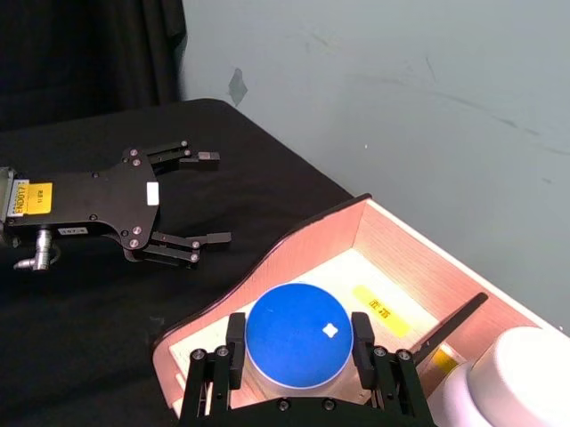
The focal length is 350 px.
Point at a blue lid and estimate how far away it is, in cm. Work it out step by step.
Pixel: (297, 329)
Endpoints: (246, 335), (352, 335)
Size in pixels = 352 − 246 = 106 px
Real size ≈ 4.6 cm
Depth = focal length × real size / size in pixels = 350 × 4.6 / 106 = 15.2 cm
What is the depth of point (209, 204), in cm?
47.8
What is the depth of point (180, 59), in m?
0.872
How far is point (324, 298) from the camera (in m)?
0.159
